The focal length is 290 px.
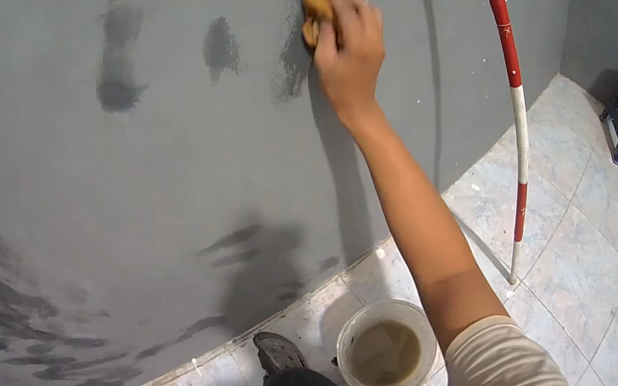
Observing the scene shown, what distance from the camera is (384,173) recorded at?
1.114ft

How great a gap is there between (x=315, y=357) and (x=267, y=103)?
640 millimetres

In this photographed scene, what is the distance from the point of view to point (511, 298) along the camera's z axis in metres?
0.617

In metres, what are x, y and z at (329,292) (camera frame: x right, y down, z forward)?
(0.060, 0.279, 0.782)

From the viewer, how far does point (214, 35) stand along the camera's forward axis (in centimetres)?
27.1

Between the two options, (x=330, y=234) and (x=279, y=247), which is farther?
(x=330, y=234)

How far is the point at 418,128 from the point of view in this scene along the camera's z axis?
0.581 meters

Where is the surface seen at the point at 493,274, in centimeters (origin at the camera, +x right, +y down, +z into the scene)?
(53.1, 22.6, 68.0)

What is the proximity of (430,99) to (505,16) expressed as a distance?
0.278m

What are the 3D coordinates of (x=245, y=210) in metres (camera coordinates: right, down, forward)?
(-0.102, 0.029, 0.460)

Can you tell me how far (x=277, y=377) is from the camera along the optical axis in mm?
510

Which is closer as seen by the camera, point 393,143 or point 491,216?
point 393,143

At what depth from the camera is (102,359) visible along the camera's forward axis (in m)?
0.510

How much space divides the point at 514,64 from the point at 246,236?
0.524m

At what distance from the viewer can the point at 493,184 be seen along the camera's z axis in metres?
0.834

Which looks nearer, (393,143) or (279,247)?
(393,143)

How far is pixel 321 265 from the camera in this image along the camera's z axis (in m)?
0.728

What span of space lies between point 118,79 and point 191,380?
0.841 metres

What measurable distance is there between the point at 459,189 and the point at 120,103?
931 millimetres

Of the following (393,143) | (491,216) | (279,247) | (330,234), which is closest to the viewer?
(393,143)

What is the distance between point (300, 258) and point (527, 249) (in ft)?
2.250

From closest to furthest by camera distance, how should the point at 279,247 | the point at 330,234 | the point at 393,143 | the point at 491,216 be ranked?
the point at 393,143, the point at 279,247, the point at 330,234, the point at 491,216

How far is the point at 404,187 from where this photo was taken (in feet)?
1.102
